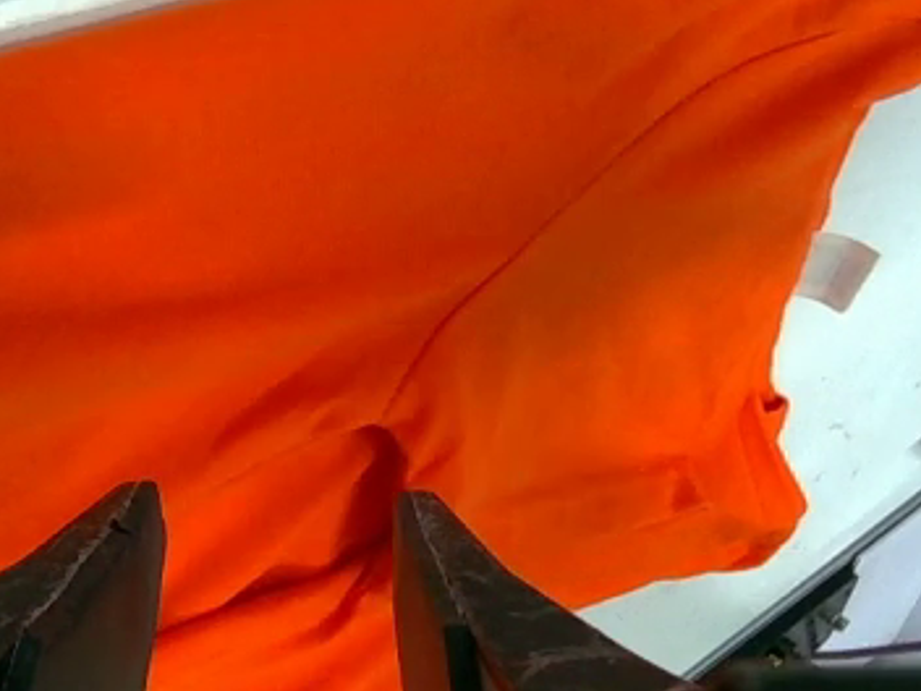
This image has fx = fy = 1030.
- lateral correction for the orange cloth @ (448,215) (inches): 1.4 right
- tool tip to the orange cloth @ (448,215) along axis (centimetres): 9.1
